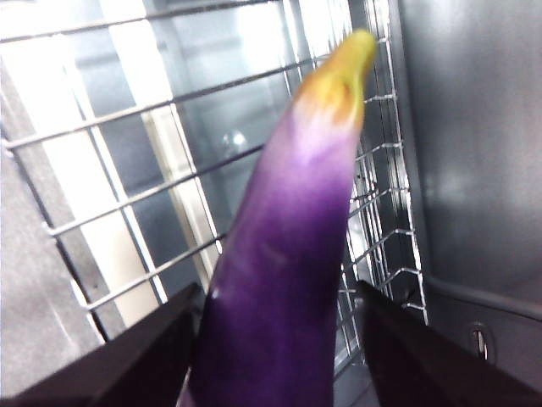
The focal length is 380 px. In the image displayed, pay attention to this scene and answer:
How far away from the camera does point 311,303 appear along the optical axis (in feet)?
0.347

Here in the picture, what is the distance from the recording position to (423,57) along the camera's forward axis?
224mm

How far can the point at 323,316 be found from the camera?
4.23 inches

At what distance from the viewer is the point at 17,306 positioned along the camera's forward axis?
15.4cm

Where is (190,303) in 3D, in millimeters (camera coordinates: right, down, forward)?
(-24, 28, 107)

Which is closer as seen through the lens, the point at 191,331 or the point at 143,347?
the point at 143,347

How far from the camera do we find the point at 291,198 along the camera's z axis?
10.7 cm

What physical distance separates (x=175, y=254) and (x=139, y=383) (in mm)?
112

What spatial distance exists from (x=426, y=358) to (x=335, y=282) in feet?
0.121

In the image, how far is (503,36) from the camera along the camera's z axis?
200 millimetres

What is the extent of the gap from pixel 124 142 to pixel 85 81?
27mm

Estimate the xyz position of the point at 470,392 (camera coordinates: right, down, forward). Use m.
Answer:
(0.033, 0.033, 0.066)

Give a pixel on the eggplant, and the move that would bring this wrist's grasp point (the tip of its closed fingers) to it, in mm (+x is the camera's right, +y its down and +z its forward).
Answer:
(288, 254), offset (2, -15, -18)

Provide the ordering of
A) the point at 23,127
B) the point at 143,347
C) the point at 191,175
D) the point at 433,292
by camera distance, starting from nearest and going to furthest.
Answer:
1. the point at 143,347
2. the point at 23,127
3. the point at 191,175
4. the point at 433,292

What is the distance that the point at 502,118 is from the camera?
0.212m

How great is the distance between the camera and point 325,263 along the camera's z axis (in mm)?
108

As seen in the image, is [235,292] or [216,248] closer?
[235,292]

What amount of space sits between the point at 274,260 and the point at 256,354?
25mm
